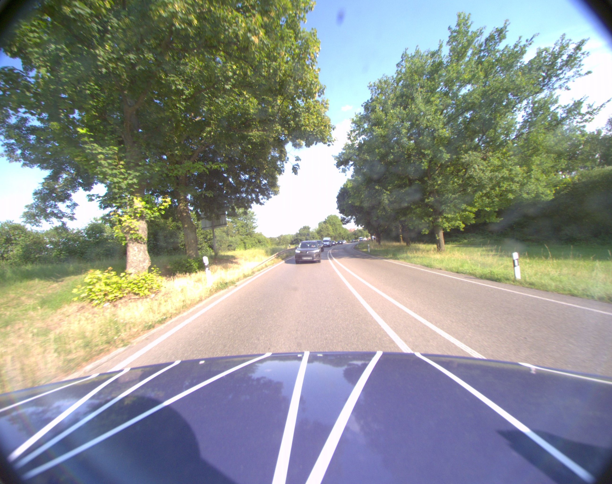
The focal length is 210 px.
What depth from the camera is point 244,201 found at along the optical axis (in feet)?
36.1

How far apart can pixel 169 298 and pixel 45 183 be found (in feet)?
25.7

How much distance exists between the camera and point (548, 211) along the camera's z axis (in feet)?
87.9

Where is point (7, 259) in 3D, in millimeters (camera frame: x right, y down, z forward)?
(-20363, 1039, 14590)

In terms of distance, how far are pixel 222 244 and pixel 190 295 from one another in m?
27.9

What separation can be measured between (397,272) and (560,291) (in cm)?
525

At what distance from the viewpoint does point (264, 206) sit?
42.6 feet

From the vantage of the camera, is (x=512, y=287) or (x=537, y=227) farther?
(x=537, y=227)

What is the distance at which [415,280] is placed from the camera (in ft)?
27.8

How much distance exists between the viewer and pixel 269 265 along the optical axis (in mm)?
15063

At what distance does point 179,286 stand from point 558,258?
24926 mm

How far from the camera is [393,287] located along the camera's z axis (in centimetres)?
742

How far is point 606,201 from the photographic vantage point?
21877 mm

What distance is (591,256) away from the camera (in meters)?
16.0

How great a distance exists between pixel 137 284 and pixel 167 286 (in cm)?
227

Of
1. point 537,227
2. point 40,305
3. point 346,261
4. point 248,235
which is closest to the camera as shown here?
point 40,305

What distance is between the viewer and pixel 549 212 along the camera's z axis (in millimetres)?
25525

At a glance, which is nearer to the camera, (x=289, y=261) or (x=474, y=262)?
(x=474, y=262)

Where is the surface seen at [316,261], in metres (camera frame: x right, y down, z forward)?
(0.67, 1.23, 15.79)

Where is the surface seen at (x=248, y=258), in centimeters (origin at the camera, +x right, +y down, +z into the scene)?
(-491, 118, 1807)

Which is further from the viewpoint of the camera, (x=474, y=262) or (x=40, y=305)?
(x=474, y=262)

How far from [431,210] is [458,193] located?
2.48m

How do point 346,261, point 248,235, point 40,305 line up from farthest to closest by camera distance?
point 248,235
point 346,261
point 40,305
